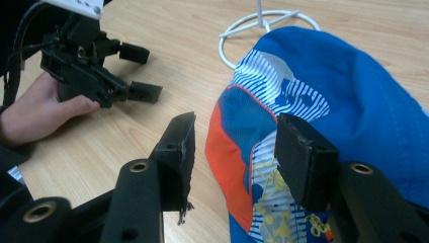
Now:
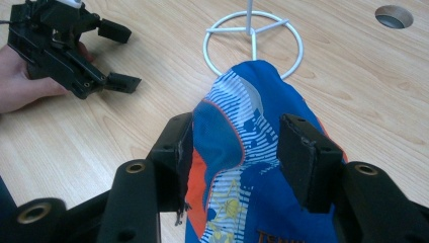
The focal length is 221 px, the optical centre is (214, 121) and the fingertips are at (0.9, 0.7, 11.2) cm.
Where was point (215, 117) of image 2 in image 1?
[242, 100]
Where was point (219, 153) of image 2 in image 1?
[252, 131]
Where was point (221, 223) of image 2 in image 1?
[270, 200]
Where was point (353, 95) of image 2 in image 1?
[392, 60]
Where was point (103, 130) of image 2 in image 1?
[130, 141]
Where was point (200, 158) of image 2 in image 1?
[234, 143]
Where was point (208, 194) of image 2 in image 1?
[249, 169]
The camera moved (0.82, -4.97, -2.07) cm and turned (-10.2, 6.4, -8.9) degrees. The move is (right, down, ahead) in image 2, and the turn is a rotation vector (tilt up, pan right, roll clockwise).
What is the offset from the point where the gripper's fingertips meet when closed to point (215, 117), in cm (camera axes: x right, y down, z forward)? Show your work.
Match in image 1: (242, 100)
Lens distortion: small
Without the rotation = (242, 100) rotated by (10.2, -6.4, 8.9) degrees = (224, 63)
Parallax in y = 63 − 117 = -54 px
Pixels from centre = 63 − 121 = -58 px
Depth = (focal length × move down − pixels from centre × move ahead) / parallax = (221 × (-4.97) − (-58) × (-2.07)) / (-54) = (-1098.37 − 120.06) / (-54) = -1218.43 / (-54) = 22.6 cm
Right of the camera = (x − centre x) × depth / focal length = (215 − 214) × 22.6 / 221 = 0.1 cm
Down from the camera = (y − centre y) × depth / focal length = (117 − 121) × 22.6 / 221 = -0.4 cm
Offset = (right, down, depth) − fingertips = (0.1, -0.4, 22.6) − (0.9, 0.7, 11.2) = (-0.8, -1.1, 11.4) cm
Is that point where the fingertips would close? no
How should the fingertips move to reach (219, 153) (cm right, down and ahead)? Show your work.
Match in image 1: (252, 131)
Lens distortion: small
Without the rotation = (252, 131) rotated by (10.2, -6.4, 8.9) degrees = (228, 96)
Parallax in y = 96 − 153 = -57 px
Pixels from centre = 96 − 121 = -25 px
Depth = (focal length × move down − pixels from centre × move ahead) / parallax = (221 × (-4.97) − (-25) × (-2.07)) / (-57) = (-1098.37 − 51.75) / (-57) = -1150.12 / (-57) = 20.2 cm
Right of the camera = (x − centre x) × depth / focal length = (219 − 214) × 20.2 / 221 = 0.5 cm
Down from the camera = (y − centre y) × depth / focal length = (153 − 121) × 20.2 / 221 = 2.9 cm
Offset = (right, down, depth) − fingertips = (0.5, 2.9, 20.2) − (0.9, 0.7, 11.2) = (-0.4, 2.2, 9.0) cm
Is that point where the fingertips would close? no
